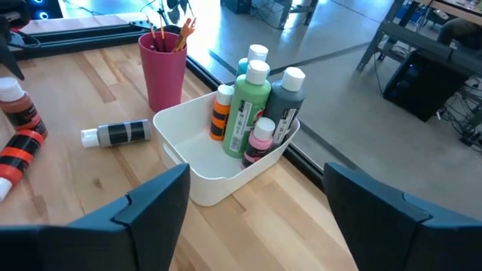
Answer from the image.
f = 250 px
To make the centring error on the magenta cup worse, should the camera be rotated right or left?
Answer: Right.
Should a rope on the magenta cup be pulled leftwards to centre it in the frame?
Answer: No.
